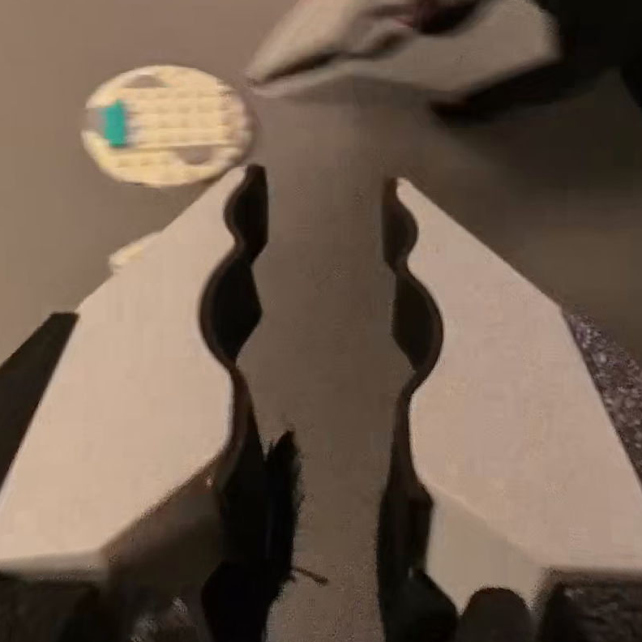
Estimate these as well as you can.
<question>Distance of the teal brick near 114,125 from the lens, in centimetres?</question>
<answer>About 24.6 centimetres.</answer>
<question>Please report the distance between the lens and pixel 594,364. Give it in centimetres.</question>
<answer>About 8.8 centimetres.</answer>
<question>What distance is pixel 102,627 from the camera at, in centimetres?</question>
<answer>About 6.8 centimetres.</answer>
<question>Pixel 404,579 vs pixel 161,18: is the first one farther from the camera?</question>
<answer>No.</answer>
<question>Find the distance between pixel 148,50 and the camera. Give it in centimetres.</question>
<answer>About 27.8 centimetres.</answer>
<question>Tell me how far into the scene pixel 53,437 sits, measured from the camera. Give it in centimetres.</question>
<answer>About 7.8 centimetres.</answer>
